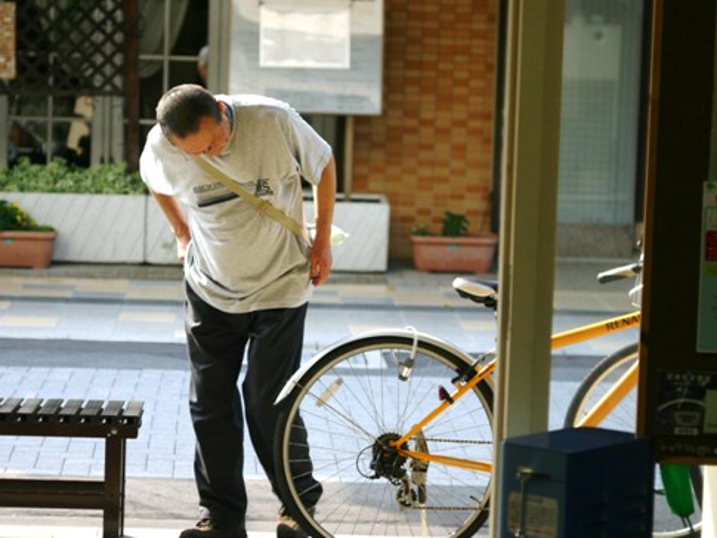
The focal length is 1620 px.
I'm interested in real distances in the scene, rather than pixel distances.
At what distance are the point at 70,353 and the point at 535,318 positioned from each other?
20.4 ft

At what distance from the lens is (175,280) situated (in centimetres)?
1339

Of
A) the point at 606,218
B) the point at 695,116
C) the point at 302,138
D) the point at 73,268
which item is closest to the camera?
the point at 695,116

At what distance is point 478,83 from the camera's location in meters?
15.0

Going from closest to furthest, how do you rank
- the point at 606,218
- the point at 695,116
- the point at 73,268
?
1. the point at 695,116
2. the point at 606,218
3. the point at 73,268

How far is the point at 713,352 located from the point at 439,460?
1674 mm

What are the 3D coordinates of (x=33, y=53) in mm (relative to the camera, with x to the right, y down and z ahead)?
(-2847, -1883, 14151)

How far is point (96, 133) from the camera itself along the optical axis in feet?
49.6

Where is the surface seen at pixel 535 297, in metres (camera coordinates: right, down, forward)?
(0.45, 0.07, 4.09)

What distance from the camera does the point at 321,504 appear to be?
243 inches

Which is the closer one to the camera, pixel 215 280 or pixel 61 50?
pixel 215 280

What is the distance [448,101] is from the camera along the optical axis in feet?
49.2

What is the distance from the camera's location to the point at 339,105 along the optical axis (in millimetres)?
14024

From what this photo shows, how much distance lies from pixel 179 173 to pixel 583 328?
1.57 meters

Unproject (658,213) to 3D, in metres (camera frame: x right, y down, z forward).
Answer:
(0.75, -0.14, 4.06)

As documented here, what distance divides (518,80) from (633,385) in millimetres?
2244

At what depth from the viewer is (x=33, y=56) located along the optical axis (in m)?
14.4

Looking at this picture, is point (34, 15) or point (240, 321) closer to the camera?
point (240, 321)

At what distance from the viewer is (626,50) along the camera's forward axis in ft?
45.6

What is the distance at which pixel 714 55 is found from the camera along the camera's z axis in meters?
4.02

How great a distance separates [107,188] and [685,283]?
33.4 ft

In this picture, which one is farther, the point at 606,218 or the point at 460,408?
the point at 606,218

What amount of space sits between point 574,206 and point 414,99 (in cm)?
897
